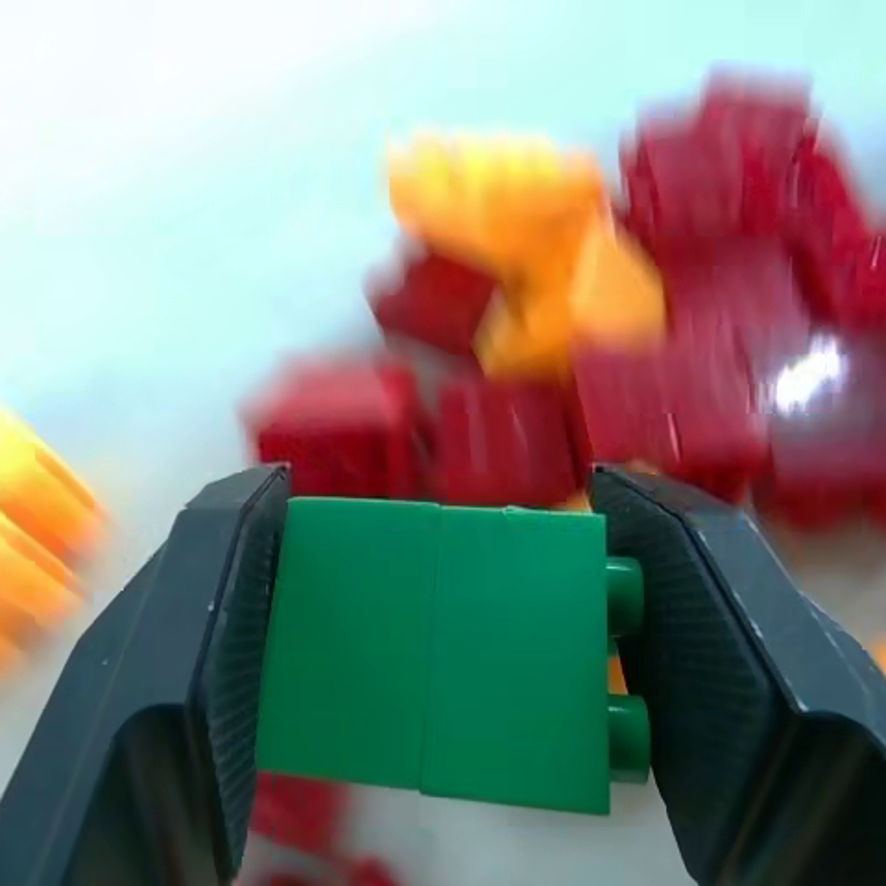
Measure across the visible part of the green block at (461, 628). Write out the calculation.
Actual size ≈ 3.2 cm
Edge pixels: (449, 796), (470, 506)
Size in the image = √((470 - 449)² + (796 - 506)²) = 291 px
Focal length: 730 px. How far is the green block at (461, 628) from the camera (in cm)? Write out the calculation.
Depth = focal length × actual size / size in the image = 730 × 3.2 / 291 = 8.0 cm
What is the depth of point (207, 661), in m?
0.063
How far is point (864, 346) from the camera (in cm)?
14.7
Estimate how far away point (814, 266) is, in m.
0.159
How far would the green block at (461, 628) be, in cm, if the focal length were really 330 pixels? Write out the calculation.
Depth = focal length × actual size / size in the image = 330 × 3.2 / 291 = 3.6 cm
